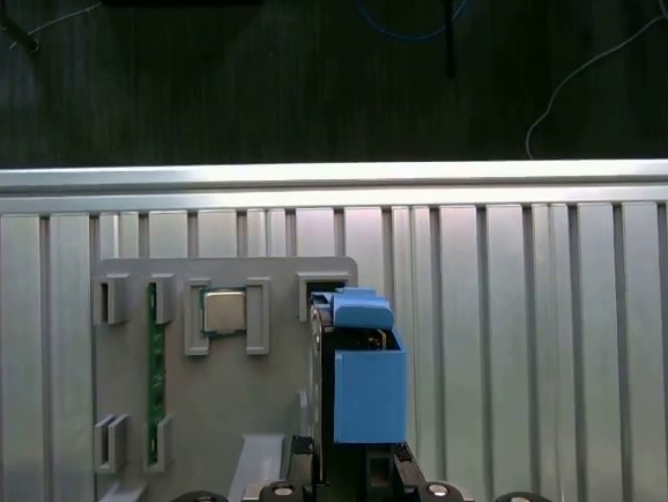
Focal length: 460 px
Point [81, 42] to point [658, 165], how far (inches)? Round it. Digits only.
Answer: 51
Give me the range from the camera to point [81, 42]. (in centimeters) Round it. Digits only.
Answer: 116
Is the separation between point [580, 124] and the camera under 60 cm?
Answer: no
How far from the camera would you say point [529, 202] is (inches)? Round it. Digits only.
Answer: 15
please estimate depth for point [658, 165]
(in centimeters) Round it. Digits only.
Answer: 40
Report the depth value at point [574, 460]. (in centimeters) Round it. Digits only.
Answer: 38
